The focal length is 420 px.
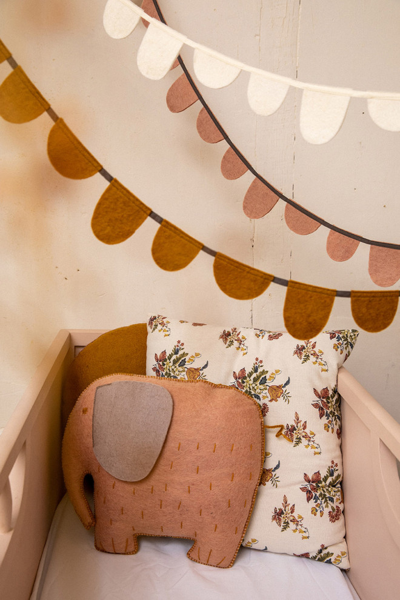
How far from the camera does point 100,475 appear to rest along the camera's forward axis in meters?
0.77

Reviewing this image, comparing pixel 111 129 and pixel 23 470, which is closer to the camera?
pixel 23 470

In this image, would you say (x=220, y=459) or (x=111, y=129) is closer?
(x=220, y=459)

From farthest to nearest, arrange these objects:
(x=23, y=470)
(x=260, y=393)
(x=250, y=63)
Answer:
1. (x=250, y=63)
2. (x=260, y=393)
3. (x=23, y=470)

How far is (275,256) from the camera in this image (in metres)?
1.11

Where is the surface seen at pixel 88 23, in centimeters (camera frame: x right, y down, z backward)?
(-26, -64, -98)

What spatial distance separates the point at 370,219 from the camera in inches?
42.6

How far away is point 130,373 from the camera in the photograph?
34.4 inches

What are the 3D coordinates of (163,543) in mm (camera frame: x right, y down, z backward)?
(-70, 462, -805)

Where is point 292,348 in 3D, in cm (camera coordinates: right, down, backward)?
(19, 10, -86)

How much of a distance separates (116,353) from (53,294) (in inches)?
11.0

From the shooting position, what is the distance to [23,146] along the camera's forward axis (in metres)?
1.03

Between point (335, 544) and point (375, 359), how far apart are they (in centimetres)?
52

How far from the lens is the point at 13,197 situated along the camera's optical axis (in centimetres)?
105

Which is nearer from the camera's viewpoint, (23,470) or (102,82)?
(23,470)

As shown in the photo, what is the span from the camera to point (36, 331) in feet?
3.67

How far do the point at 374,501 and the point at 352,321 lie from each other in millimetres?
527

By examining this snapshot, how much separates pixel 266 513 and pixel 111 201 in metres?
0.64

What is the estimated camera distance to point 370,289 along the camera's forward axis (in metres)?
1.13

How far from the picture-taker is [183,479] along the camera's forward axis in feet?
2.44

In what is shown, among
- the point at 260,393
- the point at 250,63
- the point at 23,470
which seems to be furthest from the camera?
the point at 250,63

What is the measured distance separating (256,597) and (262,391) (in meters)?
0.34

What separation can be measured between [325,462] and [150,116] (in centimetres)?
86
